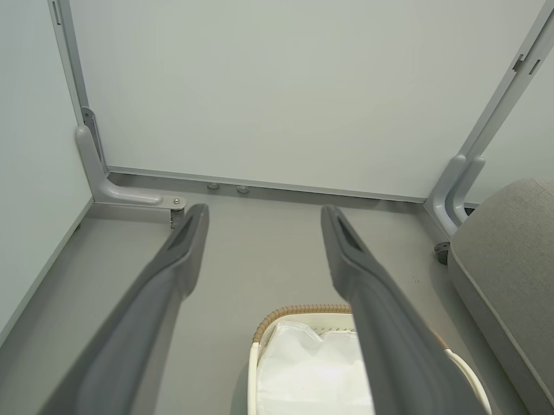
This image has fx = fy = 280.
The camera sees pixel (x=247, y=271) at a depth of 69.7 cm.
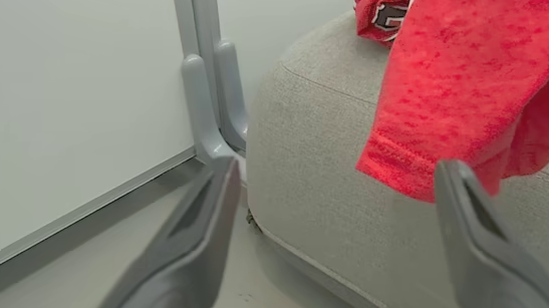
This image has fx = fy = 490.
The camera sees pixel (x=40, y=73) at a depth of 67.2 cm.
